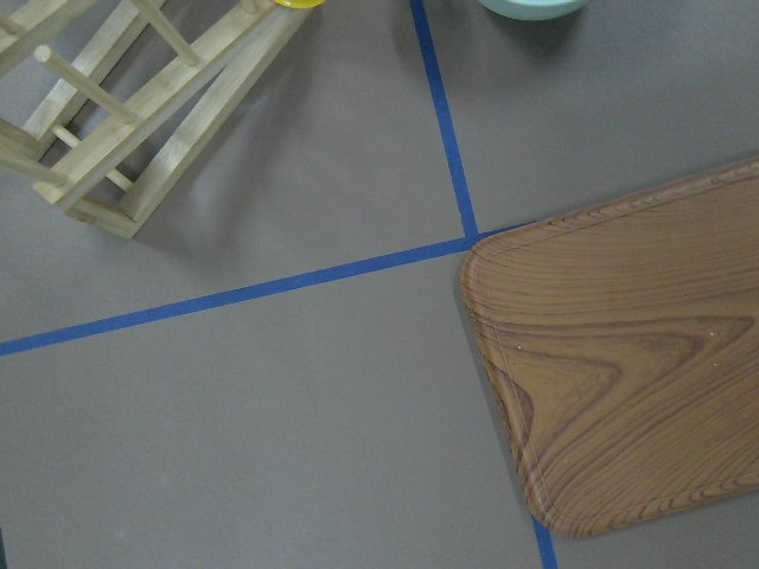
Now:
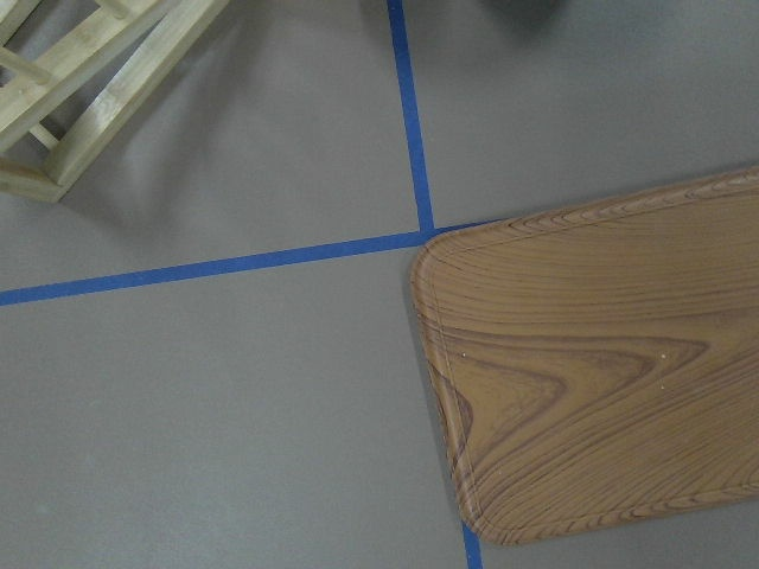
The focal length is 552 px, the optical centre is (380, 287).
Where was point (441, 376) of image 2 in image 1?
[499, 370]
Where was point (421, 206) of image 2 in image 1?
[464, 214]
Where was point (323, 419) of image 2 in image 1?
[387, 422]
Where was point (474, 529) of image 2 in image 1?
[546, 522]
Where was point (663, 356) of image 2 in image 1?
[711, 334]
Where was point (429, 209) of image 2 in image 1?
[472, 216]
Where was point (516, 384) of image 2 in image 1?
[572, 372]
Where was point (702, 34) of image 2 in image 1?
[705, 41]
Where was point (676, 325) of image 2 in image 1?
[720, 303]
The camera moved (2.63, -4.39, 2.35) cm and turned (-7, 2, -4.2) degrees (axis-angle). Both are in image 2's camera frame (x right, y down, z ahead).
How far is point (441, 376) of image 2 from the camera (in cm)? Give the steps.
In image 1: (499, 370)
Lens distortion: small
Without the rotation = (499, 370) rotated by (7, -2, 4.2) degrees = (474, 309)
Parallax in y = 309 - 376 = -67 px
Pixels from centre = 309 - 287 = 22 px
Depth = (focal length * move down - pixels from centre * move ahead) / parallax = (552 * (-4.39) - 22 * 2.35) / (-67) = (-2423.28 - 51.7) / (-67) = -2474.98 / (-67) = 36.9 cm
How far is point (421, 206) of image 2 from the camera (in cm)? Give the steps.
In image 1: (464, 214)
Lens distortion: small
Without the rotation = (464, 214) rotated by (7, -2, 4.2) degrees = (454, 150)
Parallax in y = 150 - 206 = -56 px
Pixels from centre = 150 - 287 = -137 px
Depth = (focal length * move down - pixels from centre * move ahead) / parallax = (552 * (-4.39) - (-137) * 2.35) / (-56) = (-2423.28 - (-321.95)) / (-56) = -2101.33 / (-56) = 37.5 cm
